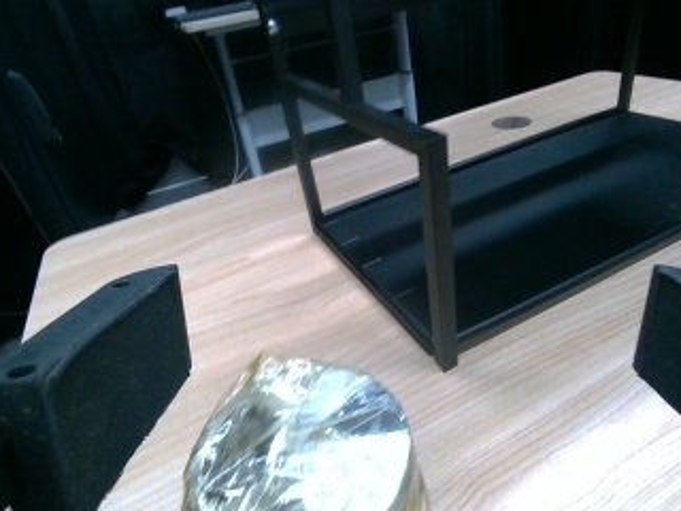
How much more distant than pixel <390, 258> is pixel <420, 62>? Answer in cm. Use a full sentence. The depth gap between pixel <390, 258> and the farther pixel <420, 62> is 137.0 cm.
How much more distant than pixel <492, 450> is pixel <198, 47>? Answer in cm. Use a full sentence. The depth gap between pixel <492, 450> and the farther pixel <198, 47> is 144.9 cm.
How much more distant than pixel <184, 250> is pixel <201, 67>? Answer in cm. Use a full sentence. The depth gap between pixel <184, 250> and the farther pixel <201, 67> is 127.9 cm.
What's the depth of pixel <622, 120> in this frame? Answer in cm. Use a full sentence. Measured from the camera, pixel <622, 120> is 47.7 cm away.
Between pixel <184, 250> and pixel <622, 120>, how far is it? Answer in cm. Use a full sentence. The Euclidean distance from pixel <622, 120> to pixel <184, 250> measures 46.4 cm.
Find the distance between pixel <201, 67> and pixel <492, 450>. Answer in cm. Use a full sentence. Measured point to point, pixel <201, 67> and pixel <492, 450> are 176.7 cm apart.
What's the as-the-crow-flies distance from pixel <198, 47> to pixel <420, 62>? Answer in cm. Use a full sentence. The Euclidean distance from pixel <198, 47> to pixel <420, 62> measures 79.6 cm.
